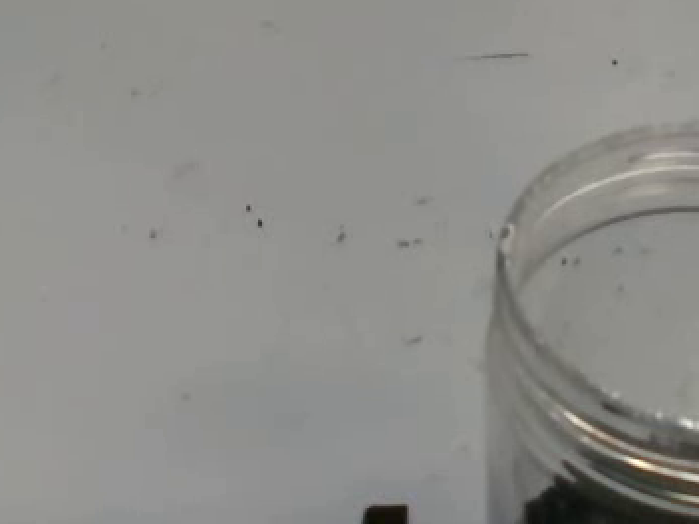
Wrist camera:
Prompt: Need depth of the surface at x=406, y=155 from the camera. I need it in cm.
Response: Close to 48.1 cm.

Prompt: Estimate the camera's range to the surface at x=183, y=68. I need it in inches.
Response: Around 21.3 in.

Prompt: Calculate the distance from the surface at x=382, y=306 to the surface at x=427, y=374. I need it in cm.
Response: Around 3.6 cm.

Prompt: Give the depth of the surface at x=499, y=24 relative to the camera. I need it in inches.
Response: The camera is 21.5 in from the surface at x=499, y=24.

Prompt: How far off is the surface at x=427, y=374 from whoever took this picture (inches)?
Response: Estimated at 15.5 in.

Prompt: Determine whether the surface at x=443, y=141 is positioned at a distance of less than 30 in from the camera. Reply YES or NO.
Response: YES

